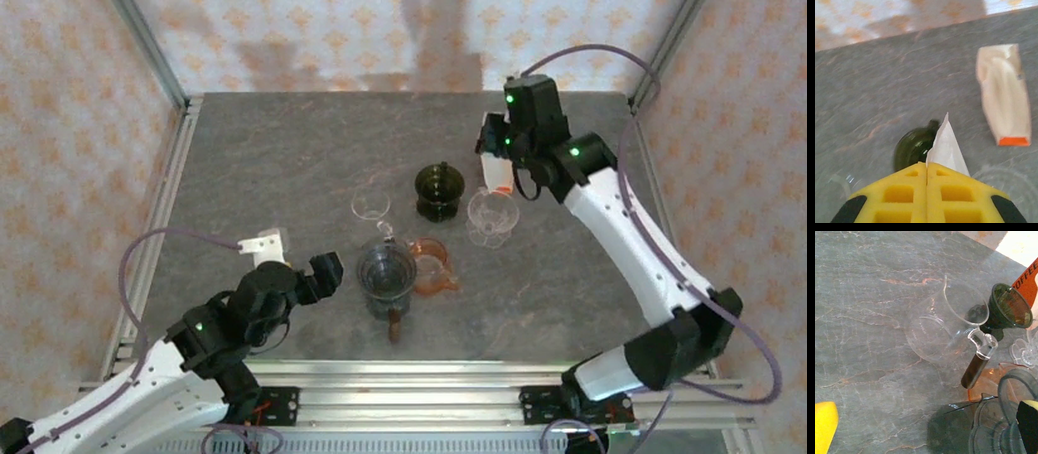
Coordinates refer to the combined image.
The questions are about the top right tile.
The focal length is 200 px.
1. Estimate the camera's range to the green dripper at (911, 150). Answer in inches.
The distance between the lens and the green dripper at (911, 150) is 13.7in.
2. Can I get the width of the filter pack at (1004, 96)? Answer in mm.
Measured across, the filter pack at (1004, 96) comes to 67mm.
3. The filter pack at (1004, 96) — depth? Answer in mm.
The filter pack at (1004, 96) lies at roughly 303mm from the camera.
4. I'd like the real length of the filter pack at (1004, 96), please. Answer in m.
From one end to the other, the filter pack at (1004, 96) is roughly 0.178m.
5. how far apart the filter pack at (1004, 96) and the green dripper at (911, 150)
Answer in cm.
A string stretched from the filter pack at (1004, 96) to the green dripper at (911, 150) would measure 17.5cm.
